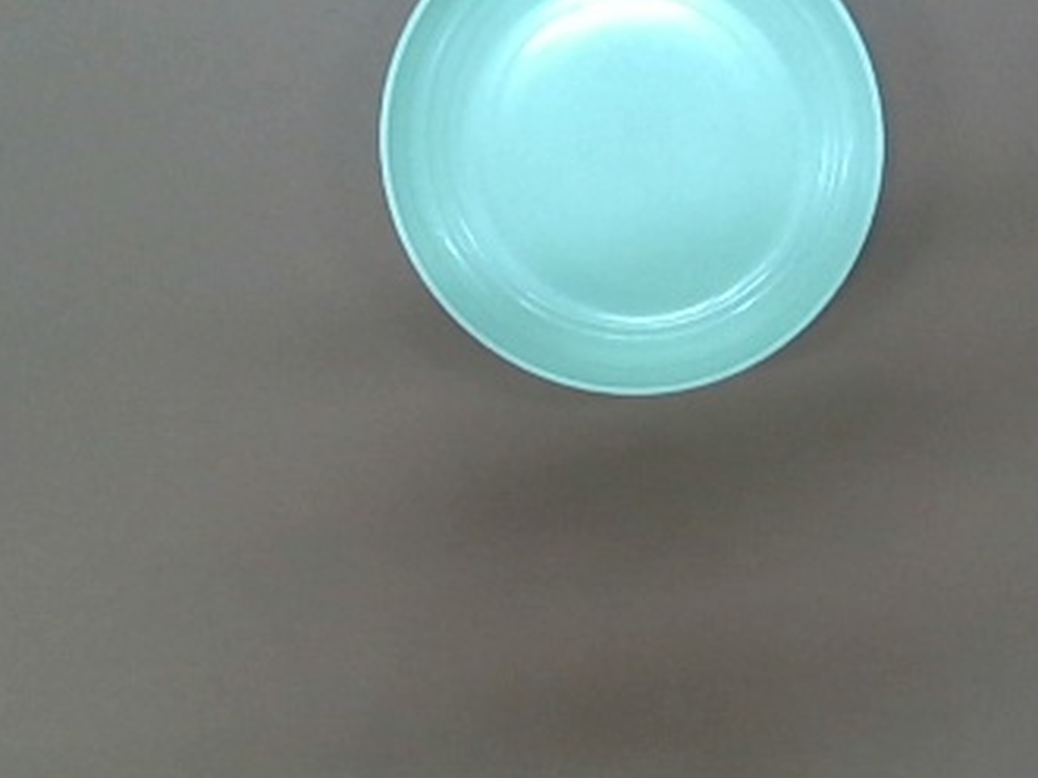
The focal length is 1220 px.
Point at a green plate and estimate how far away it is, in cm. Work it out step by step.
Position in the image: (631, 142)
Opposite edges: (381, 141), (885, 141)
Apparent size = 885 − 381 = 504 px
Actual size ≈ 19.8 cm
Depth = focal length × actual size ÷ apparent size = 1220 × 19.8 ÷ 504 = 47.9 cm
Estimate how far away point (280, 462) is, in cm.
54.0
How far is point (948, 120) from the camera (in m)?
0.50
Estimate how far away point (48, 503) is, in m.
0.54
